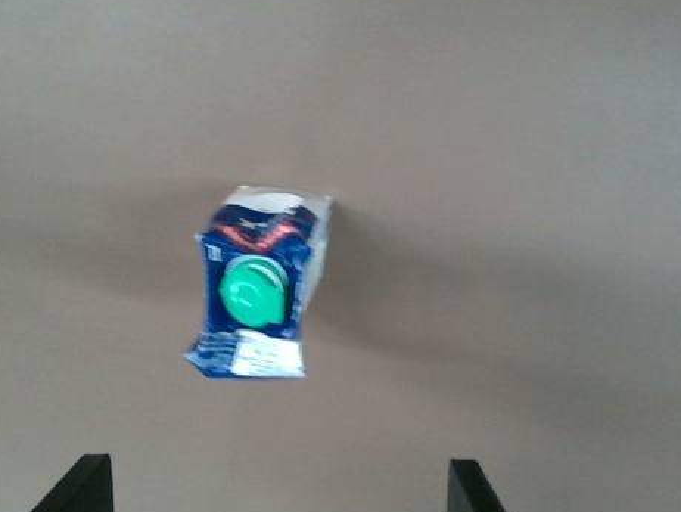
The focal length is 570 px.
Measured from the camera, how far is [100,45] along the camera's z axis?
439 millimetres

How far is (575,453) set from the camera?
52.0 centimetres

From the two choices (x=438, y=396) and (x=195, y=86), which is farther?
(x=438, y=396)

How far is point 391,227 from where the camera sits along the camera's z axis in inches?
18.56

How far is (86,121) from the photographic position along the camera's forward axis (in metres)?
0.45

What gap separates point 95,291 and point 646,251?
1.531 ft

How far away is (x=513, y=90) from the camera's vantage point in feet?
1.45

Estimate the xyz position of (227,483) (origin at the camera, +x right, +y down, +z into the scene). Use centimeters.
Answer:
(-10.7, 21.6, 53.5)

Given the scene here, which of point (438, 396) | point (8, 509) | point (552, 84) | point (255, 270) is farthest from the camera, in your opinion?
point (8, 509)

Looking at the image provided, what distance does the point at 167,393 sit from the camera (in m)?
0.51

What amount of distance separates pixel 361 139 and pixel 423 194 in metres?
0.07

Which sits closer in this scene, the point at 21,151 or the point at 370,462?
the point at 21,151

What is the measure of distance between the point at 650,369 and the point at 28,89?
0.57 m

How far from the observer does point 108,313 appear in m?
0.49

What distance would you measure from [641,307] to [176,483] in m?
0.45

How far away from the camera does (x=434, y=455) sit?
0.52 metres

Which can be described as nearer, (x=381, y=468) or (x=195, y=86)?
(x=195, y=86)

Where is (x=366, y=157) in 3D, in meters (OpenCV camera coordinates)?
(0.020, -0.079, 0.458)

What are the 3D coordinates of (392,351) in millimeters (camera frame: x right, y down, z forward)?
(45, 84, 498)

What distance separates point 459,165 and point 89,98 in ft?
0.98

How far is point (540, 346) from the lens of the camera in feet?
1.62

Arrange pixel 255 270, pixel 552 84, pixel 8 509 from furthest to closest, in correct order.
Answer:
1. pixel 8 509
2. pixel 552 84
3. pixel 255 270

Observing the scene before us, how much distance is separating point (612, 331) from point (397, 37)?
0.30 metres
